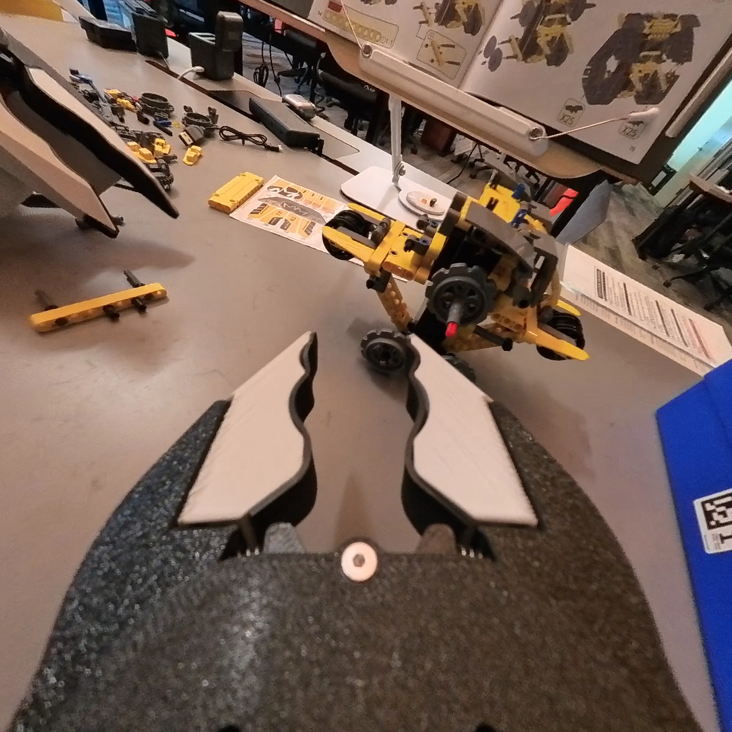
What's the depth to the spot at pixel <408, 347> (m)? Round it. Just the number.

0.13

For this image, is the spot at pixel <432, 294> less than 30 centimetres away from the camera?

Yes.

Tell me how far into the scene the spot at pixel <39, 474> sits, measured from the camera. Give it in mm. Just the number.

139

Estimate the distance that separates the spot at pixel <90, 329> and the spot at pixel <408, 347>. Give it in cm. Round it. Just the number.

20

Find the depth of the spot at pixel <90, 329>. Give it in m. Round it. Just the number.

0.19

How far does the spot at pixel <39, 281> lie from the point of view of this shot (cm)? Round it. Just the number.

20

